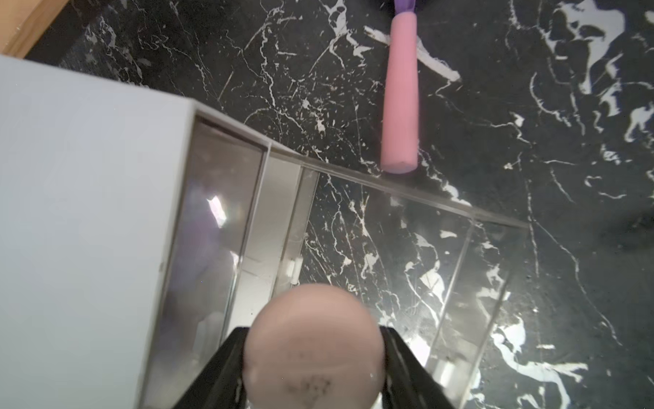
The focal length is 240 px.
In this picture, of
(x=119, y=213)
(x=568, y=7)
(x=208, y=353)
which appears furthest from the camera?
(x=568, y=7)

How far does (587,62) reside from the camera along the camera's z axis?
0.168 m

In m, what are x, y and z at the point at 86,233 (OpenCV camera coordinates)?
(-0.080, 0.009, 0.078)

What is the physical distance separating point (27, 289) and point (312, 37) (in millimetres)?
220

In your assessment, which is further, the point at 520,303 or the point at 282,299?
the point at 520,303

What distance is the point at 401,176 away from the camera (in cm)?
19.2

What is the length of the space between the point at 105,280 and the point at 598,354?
28.1cm

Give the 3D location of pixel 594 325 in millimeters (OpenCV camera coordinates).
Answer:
(179, 76, 173)

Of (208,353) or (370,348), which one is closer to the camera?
(370,348)

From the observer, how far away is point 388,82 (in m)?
0.178

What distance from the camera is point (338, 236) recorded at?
0.203 meters

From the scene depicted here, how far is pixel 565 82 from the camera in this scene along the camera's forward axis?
170 millimetres

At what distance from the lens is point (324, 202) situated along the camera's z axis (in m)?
0.204

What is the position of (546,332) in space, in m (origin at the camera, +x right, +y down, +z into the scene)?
(0.152, 0.083, 0.178)

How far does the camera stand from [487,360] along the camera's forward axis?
186 millimetres

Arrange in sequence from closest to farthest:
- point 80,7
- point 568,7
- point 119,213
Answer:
point 119,213 < point 568,7 < point 80,7

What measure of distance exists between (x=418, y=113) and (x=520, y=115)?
2.64 inches

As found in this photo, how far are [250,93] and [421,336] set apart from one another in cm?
23.7

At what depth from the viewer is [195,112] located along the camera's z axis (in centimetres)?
7.3

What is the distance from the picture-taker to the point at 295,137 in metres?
0.207

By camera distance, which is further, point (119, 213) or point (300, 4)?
point (300, 4)

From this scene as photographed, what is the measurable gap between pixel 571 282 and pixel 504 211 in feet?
0.200

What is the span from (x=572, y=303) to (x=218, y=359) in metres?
0.225
